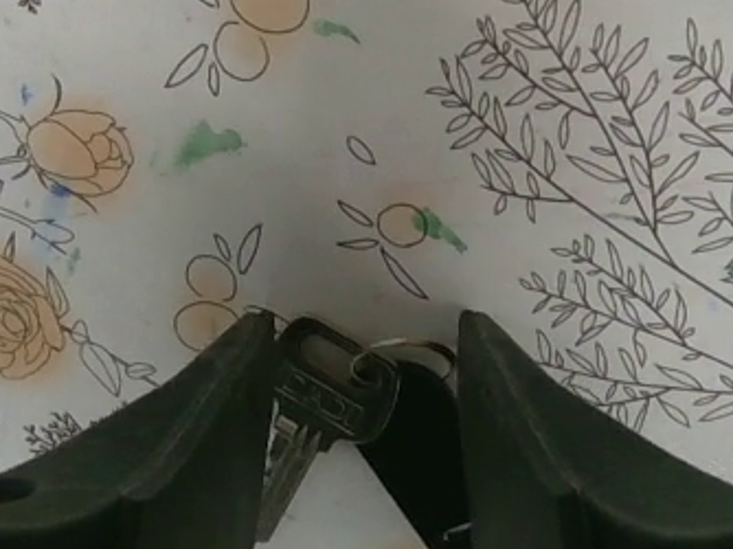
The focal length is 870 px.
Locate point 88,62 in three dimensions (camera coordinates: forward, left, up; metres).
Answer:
(0.143, 0.047, 0.036)

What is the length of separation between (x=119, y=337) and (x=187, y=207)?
3.1cm

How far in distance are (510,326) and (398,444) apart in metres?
0.032

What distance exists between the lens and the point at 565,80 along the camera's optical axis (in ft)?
0.436

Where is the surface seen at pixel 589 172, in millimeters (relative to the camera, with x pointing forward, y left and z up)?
(138, -36, 17)

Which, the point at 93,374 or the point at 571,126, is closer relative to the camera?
the point at 571,126

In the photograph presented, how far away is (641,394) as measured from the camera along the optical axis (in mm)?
153

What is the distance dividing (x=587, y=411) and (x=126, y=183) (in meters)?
0.090

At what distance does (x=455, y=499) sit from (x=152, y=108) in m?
0.091

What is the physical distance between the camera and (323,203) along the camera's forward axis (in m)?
0.147

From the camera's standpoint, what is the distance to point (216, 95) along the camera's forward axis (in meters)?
0.142

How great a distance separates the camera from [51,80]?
0.145 meters

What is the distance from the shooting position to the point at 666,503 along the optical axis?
0.071 meters

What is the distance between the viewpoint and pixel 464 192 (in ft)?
0.469

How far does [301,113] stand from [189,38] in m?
0.022

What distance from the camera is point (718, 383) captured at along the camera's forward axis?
0.150m

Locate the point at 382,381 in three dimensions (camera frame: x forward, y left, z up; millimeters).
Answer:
(158, -3, -19)

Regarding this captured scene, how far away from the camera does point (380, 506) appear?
17.1cm

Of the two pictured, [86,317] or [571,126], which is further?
[86,317]

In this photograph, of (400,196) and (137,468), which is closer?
(137,468)

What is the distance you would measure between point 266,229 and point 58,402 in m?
0.059

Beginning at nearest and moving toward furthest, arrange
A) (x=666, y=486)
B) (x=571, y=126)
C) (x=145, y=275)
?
(x=666, y=486)
(x=571, y=126)
(x=145, y=275)

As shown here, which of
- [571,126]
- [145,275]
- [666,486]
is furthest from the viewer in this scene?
[145,275]
